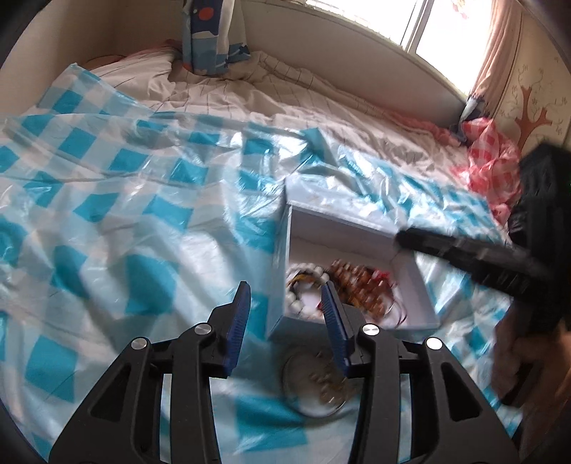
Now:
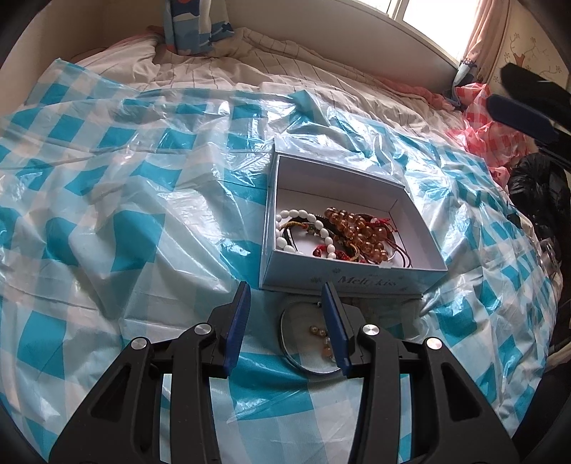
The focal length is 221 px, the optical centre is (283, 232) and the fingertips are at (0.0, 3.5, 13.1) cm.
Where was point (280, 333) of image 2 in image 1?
[283, 380]
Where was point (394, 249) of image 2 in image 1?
[392, 301]
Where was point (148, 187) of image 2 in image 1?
[161, 229]
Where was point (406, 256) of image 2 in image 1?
[402, 307]
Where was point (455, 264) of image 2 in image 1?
[448, 313]
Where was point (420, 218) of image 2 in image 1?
[418, 271]
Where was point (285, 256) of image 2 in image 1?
[295, 319]
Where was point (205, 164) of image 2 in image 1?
[217, 206]
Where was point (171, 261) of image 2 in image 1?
[187, 314]
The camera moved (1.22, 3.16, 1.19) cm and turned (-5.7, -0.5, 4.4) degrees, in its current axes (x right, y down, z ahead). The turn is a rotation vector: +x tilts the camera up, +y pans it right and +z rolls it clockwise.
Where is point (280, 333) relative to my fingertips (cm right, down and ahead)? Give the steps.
Same point in image 1: (283, 380)
Lens distortion: too large to triangulate
Depth: about 15.4 cm
Right of the camera: about -0.3 cm
Down from the camera: about 7.7 cm
Offset = (right, down, depth) - fingertips = (-0.3, 7.7, 15.4) - (0.0, 3.5, 13.1) = (-0.3, 4.2, 2.3) cm
Between the fingers? no
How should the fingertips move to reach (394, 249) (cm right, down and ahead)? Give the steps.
Same point in image 1: (392, 301)
Lens distortion: too large to triangulate
Depth: about 23.1 cm
Right of the camera: about 12.8 cm
Down from the camera: about 2.0 cm
Offset = (right, down, depth) - fingertips = (12.8, 2.0, 23.1) - (0.0, 3.5, 13.1) = (12.8, -1.5, 10.0) cm
Between the fingers? no
